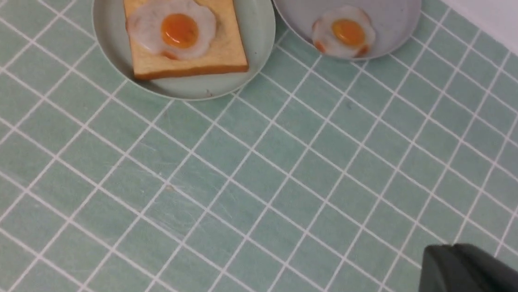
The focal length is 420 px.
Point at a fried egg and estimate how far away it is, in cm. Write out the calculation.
Position in the image: (171, 24)
Edges: (127, 29), (215, 29)
Apparent span = 215 − 127 = 88 px
Actual span ≈ 8.8 cm
Distance = focal length × actual span ÷ apparent span = 420 × 8.8 ÷ 88 = 42.0 cm
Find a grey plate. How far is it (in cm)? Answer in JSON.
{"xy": [395, 14], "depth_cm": 52.4}
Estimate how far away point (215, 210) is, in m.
0.429
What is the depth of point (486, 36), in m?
0.553
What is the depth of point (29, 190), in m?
0.400
